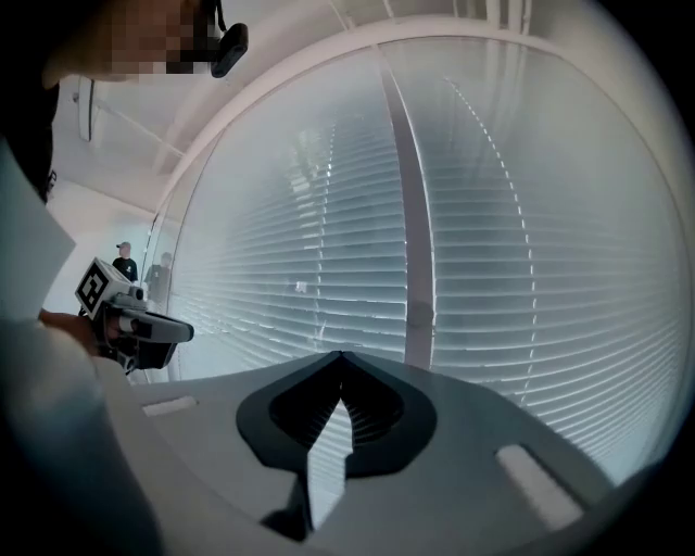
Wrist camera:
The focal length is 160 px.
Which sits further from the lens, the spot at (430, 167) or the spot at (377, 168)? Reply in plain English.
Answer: The spot at (377, 168) is the more distant one.
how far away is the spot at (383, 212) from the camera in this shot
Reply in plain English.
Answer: 26.4 centimeters from the camera.
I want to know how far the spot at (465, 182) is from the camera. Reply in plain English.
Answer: The depth is 21.1 centimeters.
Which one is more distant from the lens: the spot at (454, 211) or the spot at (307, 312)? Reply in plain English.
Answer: The spot at (307, 312), by depth.
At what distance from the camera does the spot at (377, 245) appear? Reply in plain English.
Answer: The spot at (377, 245) sits about 26.0 centimeters away.
